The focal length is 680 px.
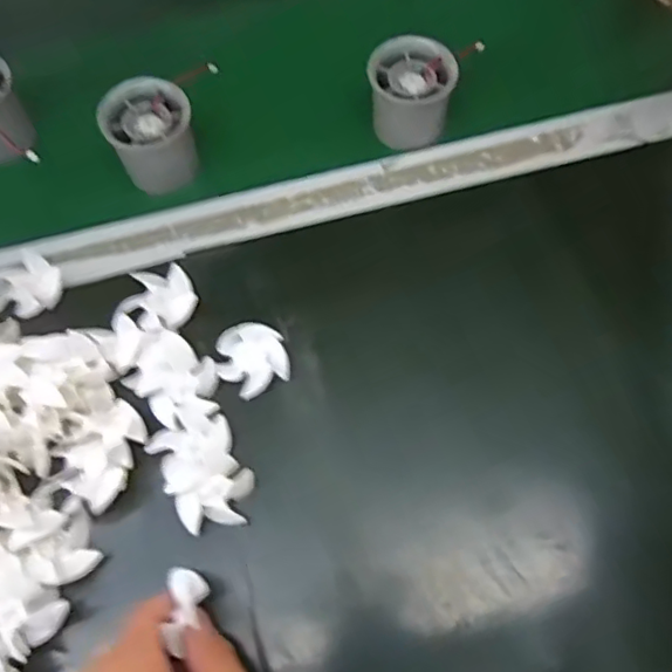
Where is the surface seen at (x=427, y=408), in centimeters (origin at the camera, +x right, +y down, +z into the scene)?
(6.0, 4.7, 44.9)

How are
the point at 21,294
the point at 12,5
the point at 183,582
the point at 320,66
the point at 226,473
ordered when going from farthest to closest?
the point at 320,66 → the point at 12,5 → the point at 21,294 → the point at 226,473 → the point at 183,582

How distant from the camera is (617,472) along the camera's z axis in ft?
1.398

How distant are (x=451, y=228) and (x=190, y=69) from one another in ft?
1.407

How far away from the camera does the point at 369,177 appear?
45.6 centimetres

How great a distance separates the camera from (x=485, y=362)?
17.80 inches

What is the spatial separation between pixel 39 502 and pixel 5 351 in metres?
0.083

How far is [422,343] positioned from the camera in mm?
454

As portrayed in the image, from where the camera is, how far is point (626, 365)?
1.420 ft

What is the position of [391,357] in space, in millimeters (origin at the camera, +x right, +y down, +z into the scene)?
(37, 14, 451)

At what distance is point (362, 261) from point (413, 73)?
0.130 m

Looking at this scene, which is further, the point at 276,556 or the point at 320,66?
the point at 320,66

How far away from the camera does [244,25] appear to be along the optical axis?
725mm

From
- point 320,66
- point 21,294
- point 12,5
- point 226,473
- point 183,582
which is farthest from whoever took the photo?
point 320,66

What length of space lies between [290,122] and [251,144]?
5.2 centimetres

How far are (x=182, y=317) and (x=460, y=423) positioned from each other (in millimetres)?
190

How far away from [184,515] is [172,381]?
0.074 m

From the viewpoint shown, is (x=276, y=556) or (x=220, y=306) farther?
(x=220, y=306)

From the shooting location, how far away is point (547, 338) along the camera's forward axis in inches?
17.55

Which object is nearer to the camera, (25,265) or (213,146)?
(25,265)

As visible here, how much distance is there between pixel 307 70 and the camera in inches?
29.32

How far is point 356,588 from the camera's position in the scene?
1.193 feet

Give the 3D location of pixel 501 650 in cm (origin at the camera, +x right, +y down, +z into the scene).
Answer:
(8.3, 15.6, 34.8)
